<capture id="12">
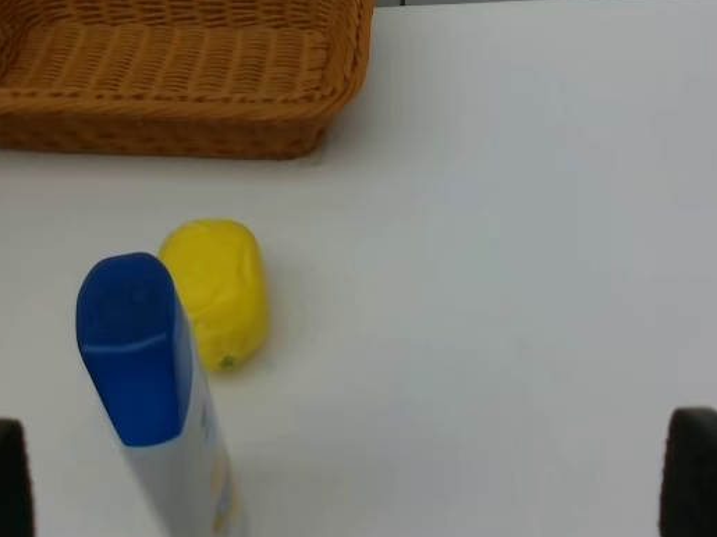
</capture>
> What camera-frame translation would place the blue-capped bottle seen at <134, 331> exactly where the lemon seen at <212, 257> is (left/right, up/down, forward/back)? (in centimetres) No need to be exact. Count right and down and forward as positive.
+0, -2, +18
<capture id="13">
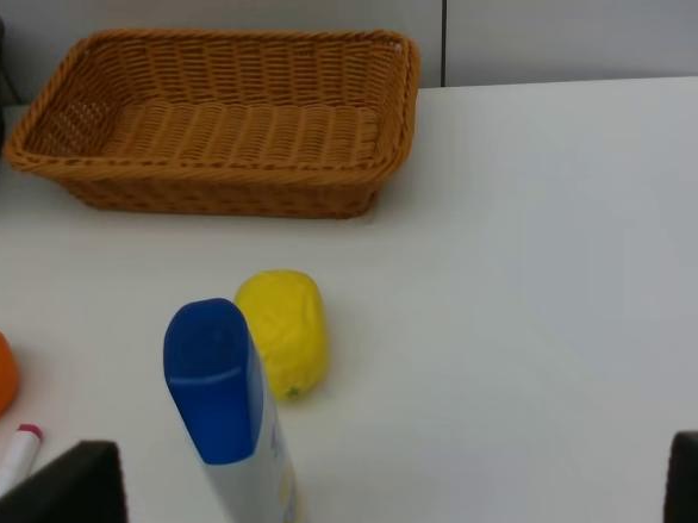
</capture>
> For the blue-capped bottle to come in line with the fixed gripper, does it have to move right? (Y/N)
Y
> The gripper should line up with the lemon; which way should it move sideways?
left
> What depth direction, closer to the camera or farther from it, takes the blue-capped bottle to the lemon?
farther
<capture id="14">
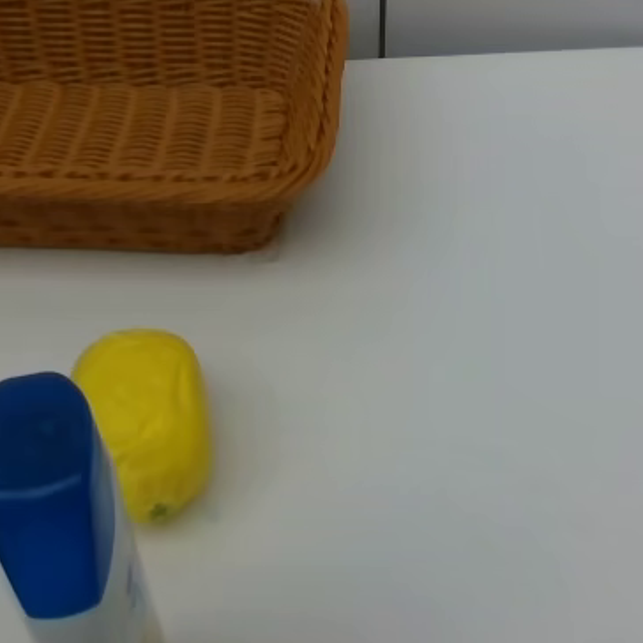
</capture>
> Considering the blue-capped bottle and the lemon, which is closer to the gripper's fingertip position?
blue-capped bottle
